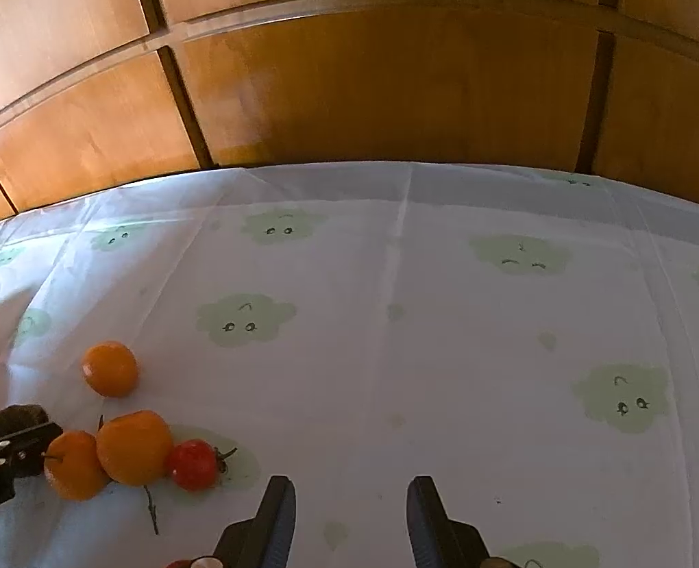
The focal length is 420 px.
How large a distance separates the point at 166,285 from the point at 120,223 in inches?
5.33

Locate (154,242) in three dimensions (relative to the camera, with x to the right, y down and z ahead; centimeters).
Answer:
(-16.5, -4.2, 33.3)

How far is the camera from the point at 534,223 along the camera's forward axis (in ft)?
0.97

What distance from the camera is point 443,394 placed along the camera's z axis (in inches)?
8.07

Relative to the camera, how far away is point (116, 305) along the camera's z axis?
0.28 metres

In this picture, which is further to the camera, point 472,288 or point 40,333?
point 40,333

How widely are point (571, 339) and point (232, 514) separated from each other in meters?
0.21

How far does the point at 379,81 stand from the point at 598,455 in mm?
323

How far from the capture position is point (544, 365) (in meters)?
0.21

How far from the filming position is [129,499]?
0.18 metres

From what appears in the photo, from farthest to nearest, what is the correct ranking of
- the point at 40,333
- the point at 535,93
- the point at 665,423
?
the point at 535,93
the point at 40,333
the point at 665,423

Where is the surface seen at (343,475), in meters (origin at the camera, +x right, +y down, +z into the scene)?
(-0.003, 0.088, 0.180)

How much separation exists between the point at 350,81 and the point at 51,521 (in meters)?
0.39

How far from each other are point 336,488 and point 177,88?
1.275ft

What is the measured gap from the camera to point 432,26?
292mm

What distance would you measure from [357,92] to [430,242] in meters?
0.16

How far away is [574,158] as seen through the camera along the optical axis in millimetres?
342

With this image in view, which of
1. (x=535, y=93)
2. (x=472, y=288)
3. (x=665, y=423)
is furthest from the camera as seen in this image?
(x=535, y=93)

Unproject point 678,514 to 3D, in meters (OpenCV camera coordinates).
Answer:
(0.167, 0.103, 0.138)

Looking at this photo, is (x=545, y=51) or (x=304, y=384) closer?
(x=304, y=384)

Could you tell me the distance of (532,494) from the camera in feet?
0.53

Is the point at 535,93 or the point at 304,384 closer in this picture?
the point at 304,384

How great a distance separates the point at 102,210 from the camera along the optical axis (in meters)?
0.40
